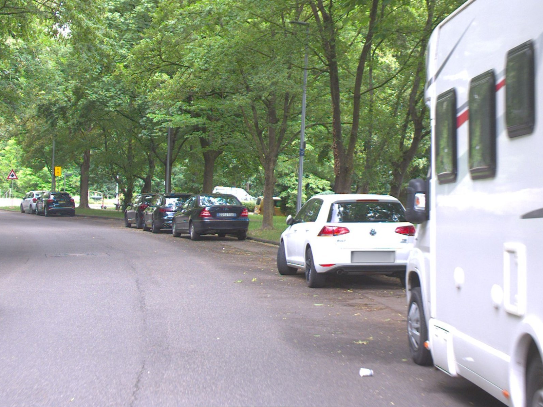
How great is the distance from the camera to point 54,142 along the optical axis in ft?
251

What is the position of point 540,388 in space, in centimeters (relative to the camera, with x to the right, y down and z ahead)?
(144, 98, 625)

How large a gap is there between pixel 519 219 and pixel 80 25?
30617mm

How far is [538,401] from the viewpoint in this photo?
6.31 metres

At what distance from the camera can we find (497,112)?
7.27 metres

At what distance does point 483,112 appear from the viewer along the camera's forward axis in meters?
7.23

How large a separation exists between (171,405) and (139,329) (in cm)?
446

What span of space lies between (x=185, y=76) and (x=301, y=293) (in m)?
24.7

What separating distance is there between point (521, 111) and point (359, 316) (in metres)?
8.01

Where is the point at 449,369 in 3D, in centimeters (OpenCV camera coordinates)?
(126, 117, 827)

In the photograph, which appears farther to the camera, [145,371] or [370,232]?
[370,232]

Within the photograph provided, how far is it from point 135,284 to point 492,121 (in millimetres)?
12418

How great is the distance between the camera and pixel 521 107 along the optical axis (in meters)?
6.41

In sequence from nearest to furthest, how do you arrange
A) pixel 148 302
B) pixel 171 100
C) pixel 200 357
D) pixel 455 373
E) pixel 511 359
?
pixel 511 359 < pixel 455 373 < pixel 200 357 < pixel 148 302 < pixel 171 100

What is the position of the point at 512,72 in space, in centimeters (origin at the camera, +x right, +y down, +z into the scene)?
(136, -73, 659)

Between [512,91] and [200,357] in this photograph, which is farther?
[200,357]

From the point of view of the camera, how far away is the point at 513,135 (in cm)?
656

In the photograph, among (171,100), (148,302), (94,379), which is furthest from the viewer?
(171,100)

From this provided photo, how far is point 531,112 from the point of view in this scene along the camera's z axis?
255 inches

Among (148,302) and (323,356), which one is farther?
(148,302)

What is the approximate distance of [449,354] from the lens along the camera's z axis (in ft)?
26.9

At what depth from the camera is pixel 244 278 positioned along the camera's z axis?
65.3 ft

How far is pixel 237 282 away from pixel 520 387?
12880mm
